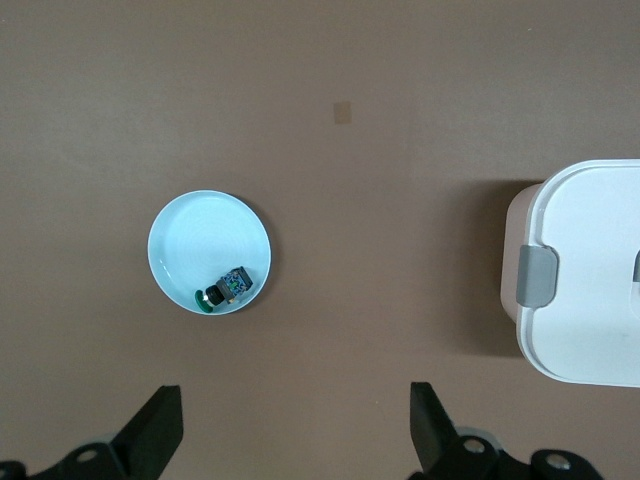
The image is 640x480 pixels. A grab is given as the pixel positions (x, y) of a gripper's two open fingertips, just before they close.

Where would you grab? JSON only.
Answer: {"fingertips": [[219, 269], [239, 313]]}

